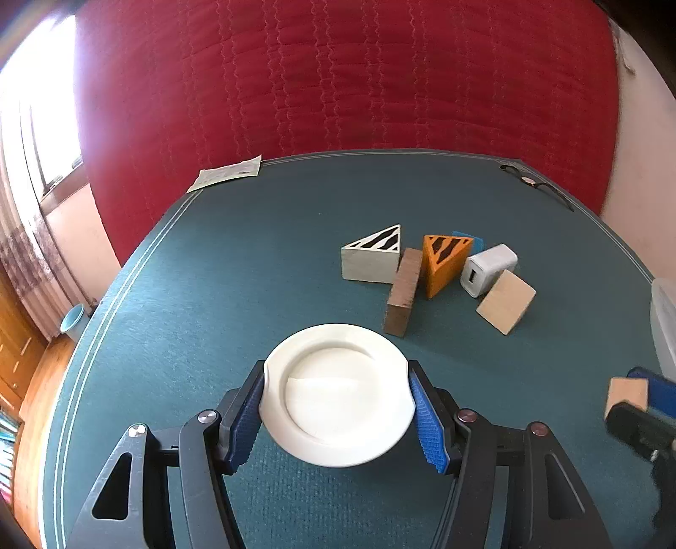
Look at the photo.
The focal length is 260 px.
Give the depth of the spot at pixel (480, 208) relative to the camera. Measure in centimetres. Tell me briefly.
Answer: Close to 28.8 cm.
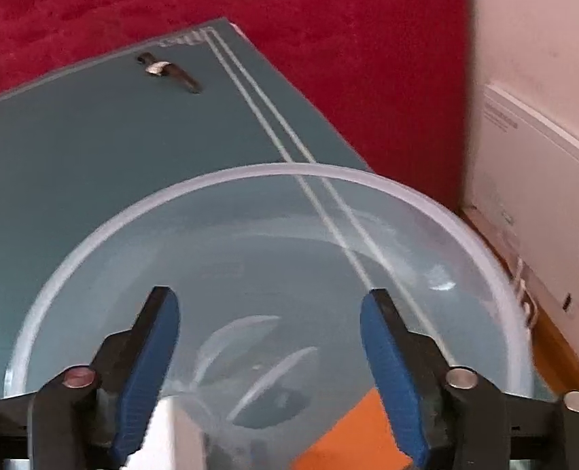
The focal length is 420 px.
Give the depth of the spot at pixel (64, 147) relative to the camera. Measure in centimetres. Tell me briefly.
Answer: Close to 38.0 cm.
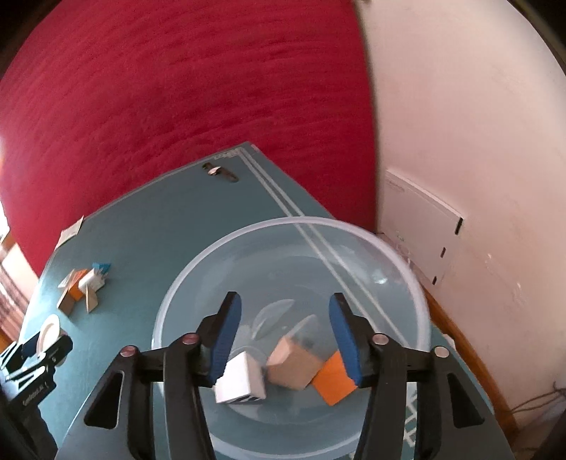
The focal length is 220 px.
Give the depth of the spot at pixel (194, 349) relative to the camera. Measure in centimetres. Tell me briefly.
Answer: Close to 6.8 cm.
